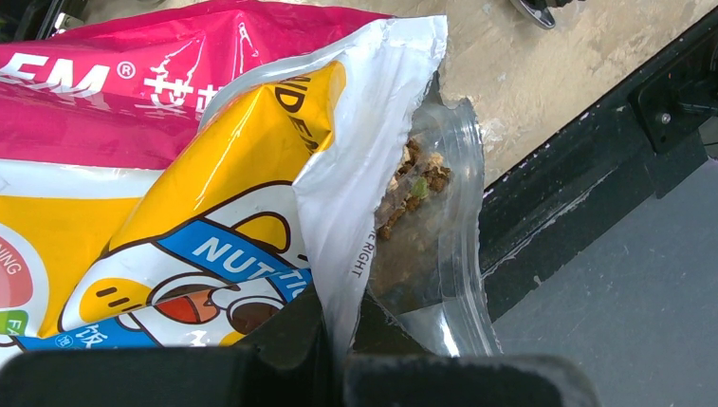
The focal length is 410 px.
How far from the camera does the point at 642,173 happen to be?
376mm

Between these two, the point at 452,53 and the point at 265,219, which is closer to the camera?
the point at 265,219

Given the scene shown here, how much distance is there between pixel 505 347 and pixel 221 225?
0.35m

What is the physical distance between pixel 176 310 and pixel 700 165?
0.48m

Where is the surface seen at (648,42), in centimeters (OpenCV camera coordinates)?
(25.4, -14.2, 34.8)

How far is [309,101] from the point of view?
0.12 meters

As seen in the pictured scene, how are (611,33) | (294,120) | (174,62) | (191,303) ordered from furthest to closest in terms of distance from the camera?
1. (611,33)
2. (174,62)
3. (191,303)
4. (294,120)

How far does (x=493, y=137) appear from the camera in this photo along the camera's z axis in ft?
1.10

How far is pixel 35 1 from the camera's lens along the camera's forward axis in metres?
0.21

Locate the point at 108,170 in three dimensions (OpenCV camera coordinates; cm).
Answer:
(-9.0, -1.2, 14.7)

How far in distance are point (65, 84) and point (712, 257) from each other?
1.898 ft

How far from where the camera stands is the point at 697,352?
0.46 meters

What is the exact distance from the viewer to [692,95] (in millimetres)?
354

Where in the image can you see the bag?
(147, 157)

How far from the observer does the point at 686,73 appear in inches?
13.80

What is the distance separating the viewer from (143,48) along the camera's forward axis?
19.4cm

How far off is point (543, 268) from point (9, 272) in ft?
1.24
